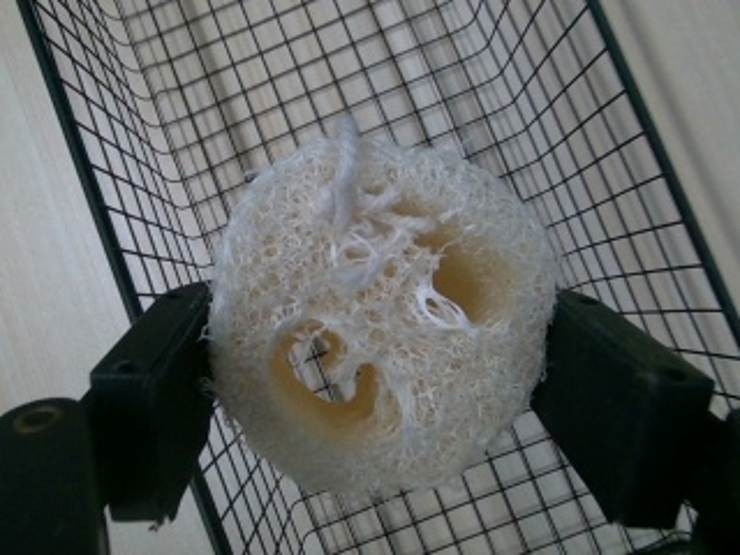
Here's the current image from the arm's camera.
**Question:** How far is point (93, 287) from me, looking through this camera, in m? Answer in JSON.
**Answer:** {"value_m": 0.209}

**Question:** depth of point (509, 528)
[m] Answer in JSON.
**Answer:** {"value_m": 0.209}

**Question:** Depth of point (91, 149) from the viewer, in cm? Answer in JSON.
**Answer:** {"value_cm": 21.1}

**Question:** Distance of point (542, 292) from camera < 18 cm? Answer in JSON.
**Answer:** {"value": true}

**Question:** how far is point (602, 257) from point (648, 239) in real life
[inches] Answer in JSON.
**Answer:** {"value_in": 0.8}

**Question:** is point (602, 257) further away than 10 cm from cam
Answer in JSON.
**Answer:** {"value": true}

